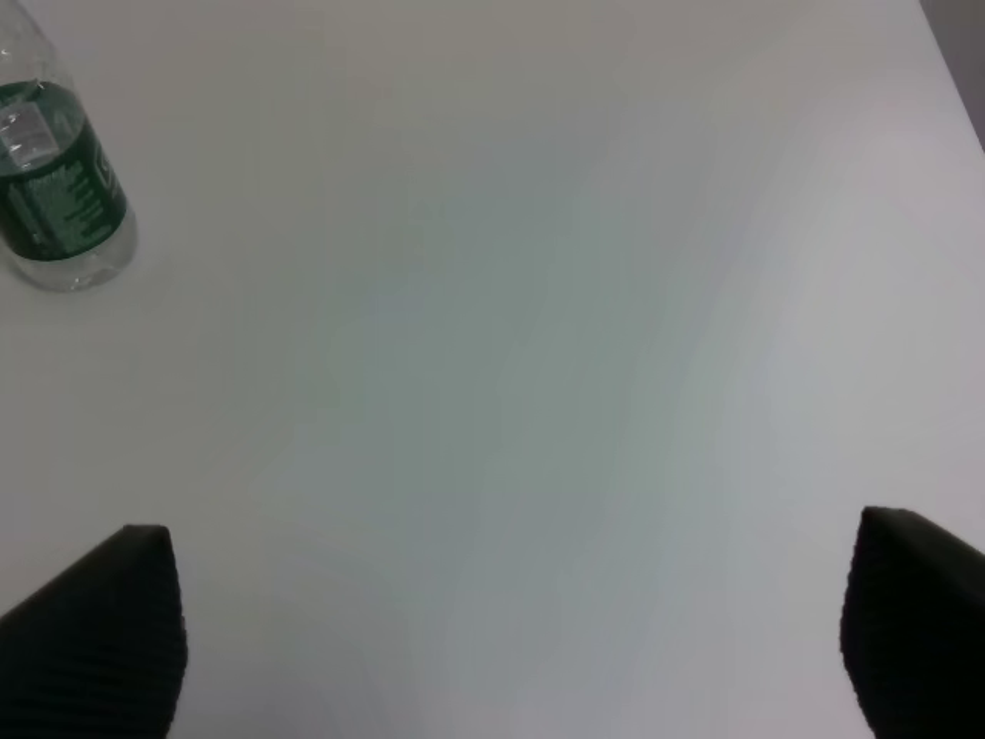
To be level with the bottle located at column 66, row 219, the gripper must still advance 251 millimeters.
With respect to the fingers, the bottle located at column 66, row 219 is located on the left.
